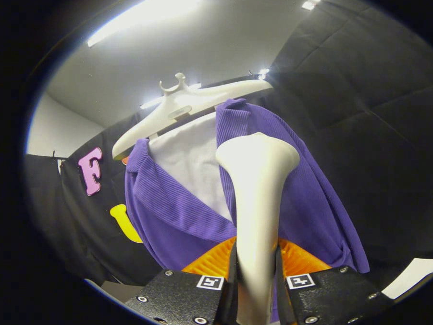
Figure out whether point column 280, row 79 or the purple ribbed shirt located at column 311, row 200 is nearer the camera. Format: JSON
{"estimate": "purple ribbed shirt located at column 311, row 200"}
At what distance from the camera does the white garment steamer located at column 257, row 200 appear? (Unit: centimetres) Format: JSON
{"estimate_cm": 11.1}
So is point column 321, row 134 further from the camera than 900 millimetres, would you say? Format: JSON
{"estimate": false}
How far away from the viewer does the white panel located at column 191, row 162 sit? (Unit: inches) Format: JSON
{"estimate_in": 9.1}
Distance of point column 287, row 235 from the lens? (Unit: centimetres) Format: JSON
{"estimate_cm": 16.9}
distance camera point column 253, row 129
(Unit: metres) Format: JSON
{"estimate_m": 0.200}
